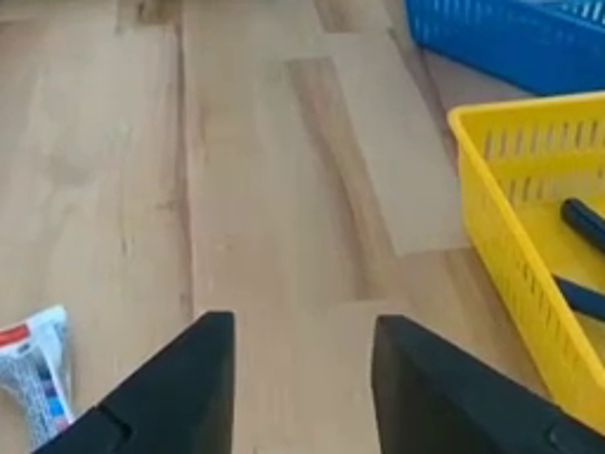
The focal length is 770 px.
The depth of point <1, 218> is 370 mm.
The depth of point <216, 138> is 418 mm.
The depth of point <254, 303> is 331 mm.
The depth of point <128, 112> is 436 mm.
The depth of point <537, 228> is 363 mm.
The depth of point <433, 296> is 335 mm.
